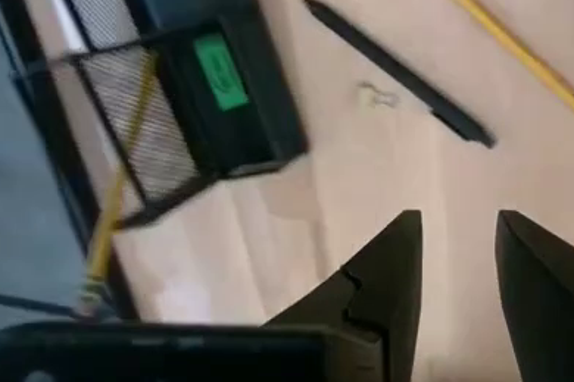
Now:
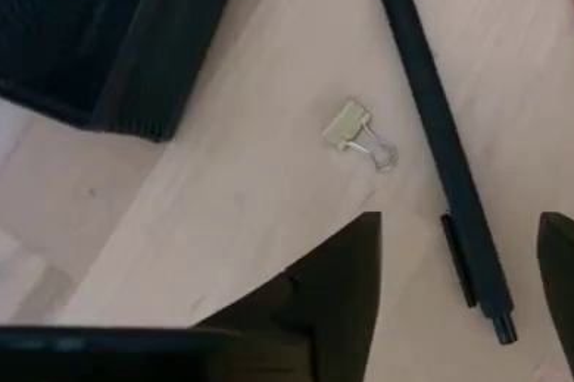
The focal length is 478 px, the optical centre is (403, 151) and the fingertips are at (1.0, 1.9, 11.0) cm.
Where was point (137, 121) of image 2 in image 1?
[292, 152]
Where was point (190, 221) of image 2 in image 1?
[342, 176]
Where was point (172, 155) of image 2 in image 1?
[315, 154]
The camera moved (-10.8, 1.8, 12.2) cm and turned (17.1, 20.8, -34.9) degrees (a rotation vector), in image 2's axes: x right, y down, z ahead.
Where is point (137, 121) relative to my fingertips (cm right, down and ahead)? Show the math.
Same point in image 1: (292, 152)
Lens distortion: small
Without the rotation = (292, 152) rotated by (-17.1, -20.8, 34.9) degrees = (65, 166)
Shift in x = 65 − 137 = -72 px
Pixels from centre = 65 − 403 = -338 px
Depth = (focal length × move right − pixels from centre × move ahead) / shift = (478 × (-10.8) − (-338) × 12.2) / (-72) = (-5162.4 − (-4123.6)) / (-72) = -1038.8 / (-72) = 14.4 cm
Right of the camera = (x − centre x) × depth / focal length = (137 − 403) × 14.4 / 478 = -8.0 cm
Down from the camera = (y − centre y) × depth / focal length = (121 − 151) × 14.4 / 478 = -0.9 cm
From the fingertips = (right, down, depth) − fingertips = (-8.0, -0.9, 14.4) − (1.0, 1.9, 11.0) = (-9.0, -2.8, 3.4) cm
Would the fingertips close on that exact spot? no
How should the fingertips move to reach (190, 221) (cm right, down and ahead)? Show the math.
Same point in image 1: (342, 176)
Lens distortion: small
Without the rotation = (342, 176) rotated by (-17.1, -20.8, 34.9) degrees = (98, 224)
Shift in x = 98 − 190 = -92 px
Pixels from centre = 98 − 403 = -305 px
Depth = (focal length × move right − pixels from centre × move ahead) / shift = (478 × (-10.8) − (-305) × 12.2) / (-92) = (-5162.4 − (-3721)) / (-92) = -1441.4 / (-92) = 15.7 cm
Right of the camera = (x − centre x) × depth / focal length = (190 − 403) × 15.7 / 478 = -7.0 cm
Down from the camera = (y − centre y) × depth / focal length = (221 − 151) × 15.7 / 478 = 2.3 cm
From the fingertips = (right, down, depth) − fingertips = (-7.0, 2.3, 15.7) − (1.0, 1.9, 11.0) = (-8.0, 0.4, 4.7) cm
Would the fingertips close on that exact spot? no
